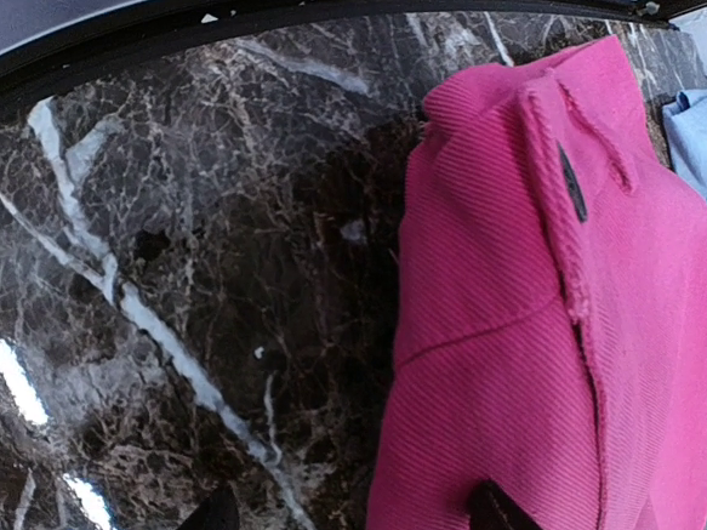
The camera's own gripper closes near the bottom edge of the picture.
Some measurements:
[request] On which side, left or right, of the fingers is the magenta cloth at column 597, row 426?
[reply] right
